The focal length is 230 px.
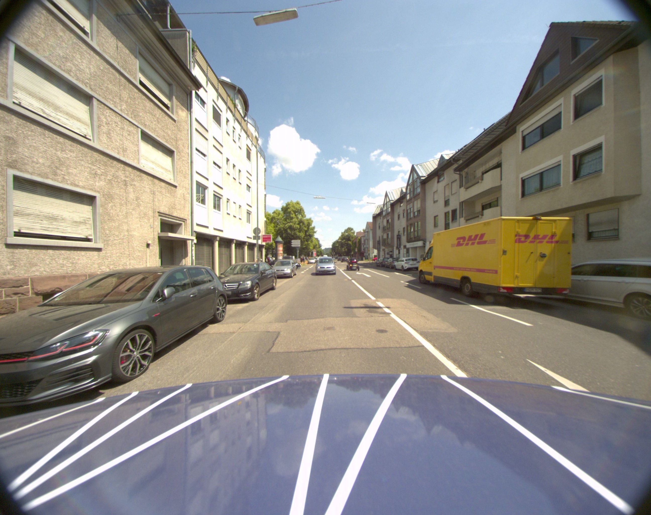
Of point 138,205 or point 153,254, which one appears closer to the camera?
point 138,205

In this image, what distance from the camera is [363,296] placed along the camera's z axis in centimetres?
943

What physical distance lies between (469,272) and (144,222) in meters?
12.3

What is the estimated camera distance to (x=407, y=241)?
3468 cm

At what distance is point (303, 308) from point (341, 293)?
120 inches

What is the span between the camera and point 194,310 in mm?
4495

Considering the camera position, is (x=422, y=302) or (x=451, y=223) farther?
(x=451, y=223)

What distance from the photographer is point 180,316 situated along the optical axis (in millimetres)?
4060

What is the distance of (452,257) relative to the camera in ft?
31.1

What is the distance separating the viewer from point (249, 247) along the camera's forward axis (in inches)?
845

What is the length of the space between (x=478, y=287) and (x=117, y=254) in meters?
12.2

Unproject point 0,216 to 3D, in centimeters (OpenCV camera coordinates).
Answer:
(-702, -93, 492)

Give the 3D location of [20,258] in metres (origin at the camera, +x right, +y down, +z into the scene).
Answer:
(-7.03, -0.04, 5.24)

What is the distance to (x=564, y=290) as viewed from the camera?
22.0ft

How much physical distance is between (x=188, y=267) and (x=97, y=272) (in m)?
4.38

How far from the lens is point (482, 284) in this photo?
7559 mm

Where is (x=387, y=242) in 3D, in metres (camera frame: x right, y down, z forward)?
(11.34, -3.34, 42.78)

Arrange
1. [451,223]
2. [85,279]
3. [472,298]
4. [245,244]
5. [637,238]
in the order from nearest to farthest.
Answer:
1. [85,279]
2. [472,298]
3. [637,238]
4. [245,244]
5. [451,223]

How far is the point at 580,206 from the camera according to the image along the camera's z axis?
1032cm

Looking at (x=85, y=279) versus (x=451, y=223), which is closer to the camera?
(x=85, y=279)

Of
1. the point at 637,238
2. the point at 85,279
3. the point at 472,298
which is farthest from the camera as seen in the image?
the point at 637,238

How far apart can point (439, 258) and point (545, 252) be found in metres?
4.10

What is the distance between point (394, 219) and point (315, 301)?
3527 centimetres
